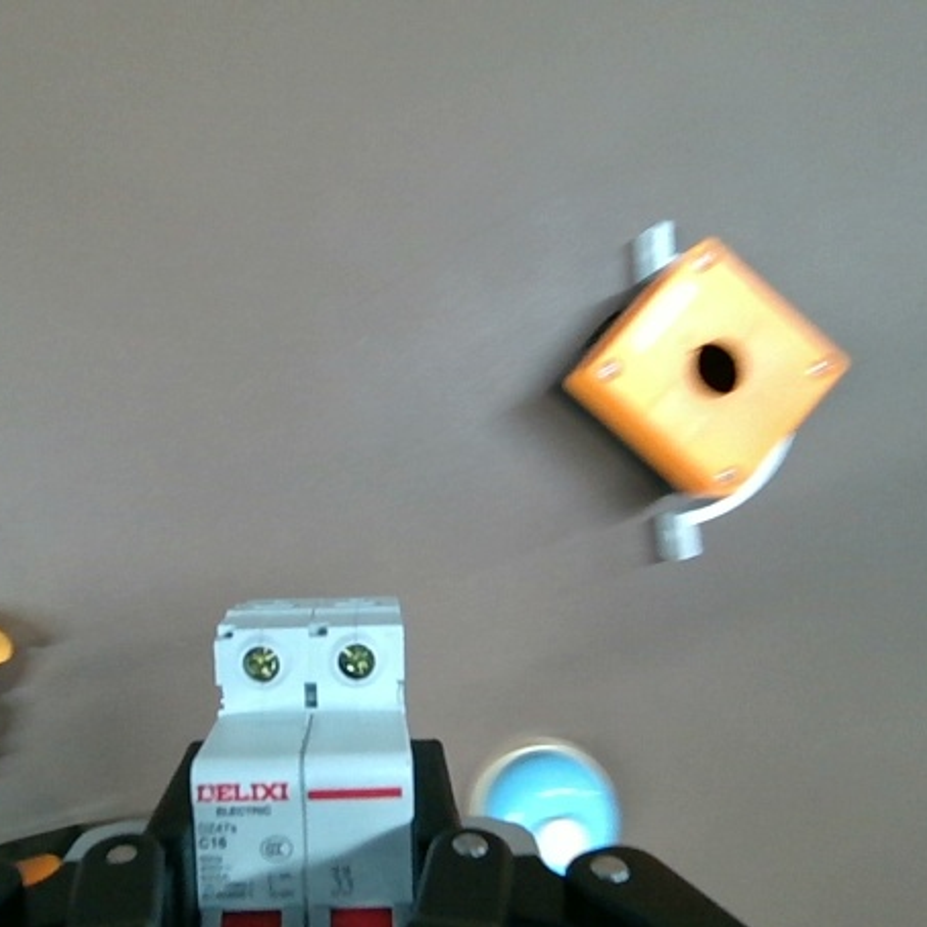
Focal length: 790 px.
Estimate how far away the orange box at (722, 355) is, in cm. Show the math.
Physical size ≈ 8.2 cm
Edge pixels: (637, 450), (778, 294)
Size in the image = √((778 − 637)² + (450 − 294)²) = 210 px
Depth = focal length × physical size / size in the image = 790 × 8.2 / 210 = 30.8 cm
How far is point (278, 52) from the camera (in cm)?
36.9
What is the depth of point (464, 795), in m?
0.375
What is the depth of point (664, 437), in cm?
31.2
